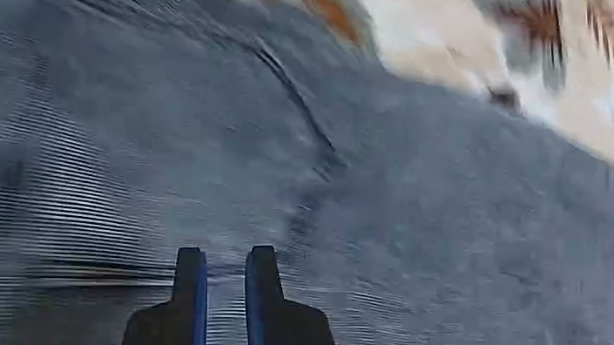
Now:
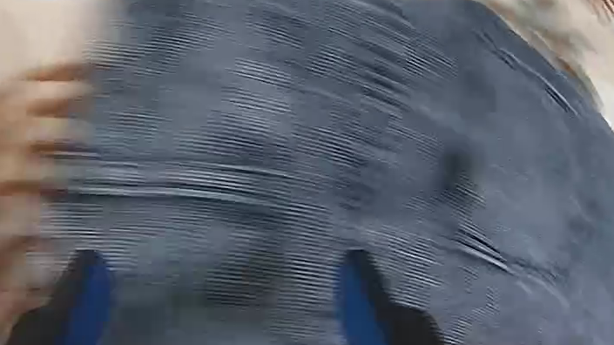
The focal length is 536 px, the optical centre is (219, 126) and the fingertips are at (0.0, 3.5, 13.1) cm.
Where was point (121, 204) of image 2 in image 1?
out of view
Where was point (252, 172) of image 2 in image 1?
out of view
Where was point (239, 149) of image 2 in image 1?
out of view
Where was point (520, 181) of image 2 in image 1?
[171, 166]
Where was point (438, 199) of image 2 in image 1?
out of view
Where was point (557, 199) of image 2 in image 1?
[259, 167]
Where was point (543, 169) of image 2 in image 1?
[223, 139]
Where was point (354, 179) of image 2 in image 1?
out of view
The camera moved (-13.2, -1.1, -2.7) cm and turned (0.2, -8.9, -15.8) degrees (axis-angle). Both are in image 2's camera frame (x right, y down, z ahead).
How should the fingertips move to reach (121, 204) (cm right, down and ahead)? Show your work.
In image 1: out of view, so can't triangulate
Depth ≈ 16.6 cm
Right of the camera = (x − centre x) × depth / focal length = (121 − 219) × 16.6 / 536 = -3.0 cm
Down from the camera = (y − centre y) × depth / focal length = (204 − 126) × 16.6 / 536 = 2.4 cm
From the fingertips = (right, down, depth) − fingertips = (-3.0, 2.4, 16.6) − (0.0, 3.5, 13.1) = (-3.0, -1.1, 3.5) cm
Between the fingers? no
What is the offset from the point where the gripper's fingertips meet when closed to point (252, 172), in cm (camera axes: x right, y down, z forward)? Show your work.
In image 1: out of view, so can't triangulate
Depth ≈ 17.4 cm
Right of the camera = (x − centre x) × depth / focal length = (252 − 219) × 17.4 / 536 = 1.1 cm
Down from the camera = (y − centre y) × depth / focal length = (172 − 126) × 17.4 / 536 = 1.5 cm
From the fingertips = (right, down, depth) − fingertips = (1.1, 1.5, 17.4) − (0.0, 3.5, 13.1) = (1.1, -2.0, 4.3) cm
Between the fingers? no
